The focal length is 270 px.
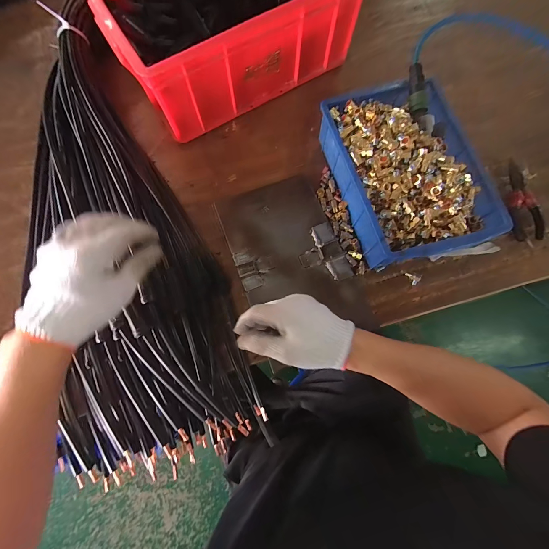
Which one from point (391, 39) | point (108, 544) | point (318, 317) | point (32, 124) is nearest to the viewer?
point (318, 317)

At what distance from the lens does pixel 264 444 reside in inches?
21.28

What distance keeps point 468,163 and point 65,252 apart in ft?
1.819

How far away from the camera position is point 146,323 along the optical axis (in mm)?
361

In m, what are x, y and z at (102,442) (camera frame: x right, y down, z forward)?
(-0.246, 0.240, 0.380)

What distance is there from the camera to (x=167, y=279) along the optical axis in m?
0.397

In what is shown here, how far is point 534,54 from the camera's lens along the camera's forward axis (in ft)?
1.835

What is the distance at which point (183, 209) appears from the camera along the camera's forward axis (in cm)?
47.5

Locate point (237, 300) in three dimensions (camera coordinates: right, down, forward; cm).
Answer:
(-6.2, 4.4, 44.3)

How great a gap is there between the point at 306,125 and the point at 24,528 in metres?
0.656

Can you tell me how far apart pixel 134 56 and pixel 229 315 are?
39.3 cm

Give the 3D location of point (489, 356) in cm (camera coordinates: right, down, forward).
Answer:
(94.4, 36.1, 117.1)

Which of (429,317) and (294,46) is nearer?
(294,46)

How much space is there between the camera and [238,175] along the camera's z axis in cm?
49.4

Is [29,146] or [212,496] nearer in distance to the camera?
[29,146]

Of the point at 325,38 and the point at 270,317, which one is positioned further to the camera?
the point at 325,38

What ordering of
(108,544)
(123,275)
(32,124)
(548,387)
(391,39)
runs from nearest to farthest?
(123,275) → (32,124) → (391,39) → (108,544) → (548,387)

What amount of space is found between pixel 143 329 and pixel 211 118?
0.396 m

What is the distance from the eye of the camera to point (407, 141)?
384 mm

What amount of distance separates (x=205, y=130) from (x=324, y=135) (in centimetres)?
22.6

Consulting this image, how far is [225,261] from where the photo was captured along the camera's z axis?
460mm

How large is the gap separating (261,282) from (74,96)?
18.45 inches

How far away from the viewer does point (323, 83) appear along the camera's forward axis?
0.560 m
